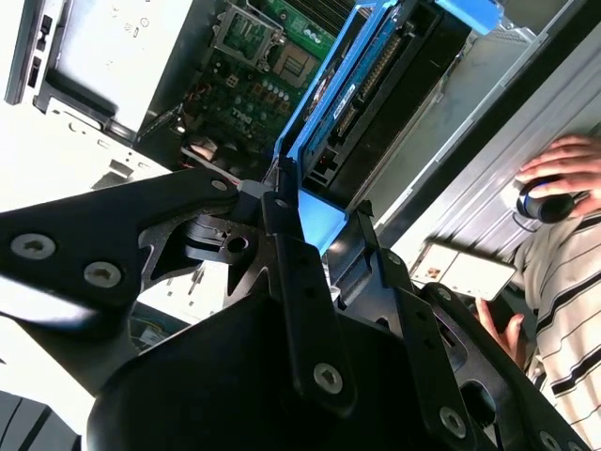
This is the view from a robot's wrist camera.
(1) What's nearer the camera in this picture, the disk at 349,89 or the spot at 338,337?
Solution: spot at 338,337
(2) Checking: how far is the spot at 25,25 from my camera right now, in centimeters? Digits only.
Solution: 27.6
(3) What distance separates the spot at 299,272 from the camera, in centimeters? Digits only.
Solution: 8.7
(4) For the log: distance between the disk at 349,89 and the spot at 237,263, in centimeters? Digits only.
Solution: 7.7
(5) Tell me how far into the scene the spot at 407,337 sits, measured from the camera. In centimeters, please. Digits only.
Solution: 8.6
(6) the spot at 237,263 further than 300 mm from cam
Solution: no
